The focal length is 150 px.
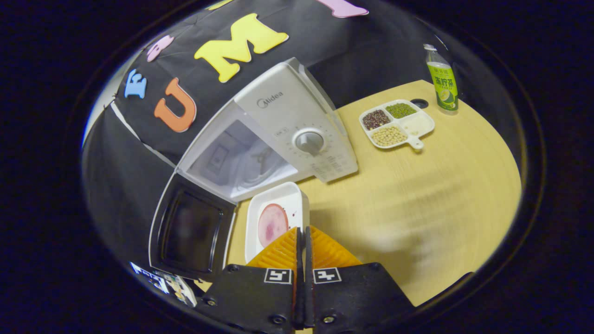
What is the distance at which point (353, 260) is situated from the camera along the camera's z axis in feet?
0.26

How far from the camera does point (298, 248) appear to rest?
0.10 m

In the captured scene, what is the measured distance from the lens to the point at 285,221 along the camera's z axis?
7.20 inches

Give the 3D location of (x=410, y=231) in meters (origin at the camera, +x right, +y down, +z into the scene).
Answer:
(0.166, 0.102, 0.157)

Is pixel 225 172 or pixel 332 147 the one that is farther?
pixel 225 172

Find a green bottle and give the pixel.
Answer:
[442, 80]

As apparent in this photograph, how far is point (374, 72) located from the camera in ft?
1.26

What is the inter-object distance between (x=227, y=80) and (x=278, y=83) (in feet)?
1.72

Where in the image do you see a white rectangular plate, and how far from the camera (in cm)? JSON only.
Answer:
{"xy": [279, 199], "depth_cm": 21.9}

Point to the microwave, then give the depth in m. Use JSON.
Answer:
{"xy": [287, 120], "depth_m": 0.178}

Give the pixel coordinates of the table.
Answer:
[441, 194]

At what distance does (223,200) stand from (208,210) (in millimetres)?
64

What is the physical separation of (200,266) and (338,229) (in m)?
0.40

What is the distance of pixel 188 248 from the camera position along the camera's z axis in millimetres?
265

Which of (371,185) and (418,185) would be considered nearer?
(418,185)

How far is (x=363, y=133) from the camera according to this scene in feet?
1.06

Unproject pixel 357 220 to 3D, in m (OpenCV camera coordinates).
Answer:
(0.098, 0.095, 0.225)

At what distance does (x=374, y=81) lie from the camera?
41.8cm

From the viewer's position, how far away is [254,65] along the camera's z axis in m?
0.41

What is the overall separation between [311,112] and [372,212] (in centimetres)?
19.7

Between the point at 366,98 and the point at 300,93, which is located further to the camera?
the point at 366,98
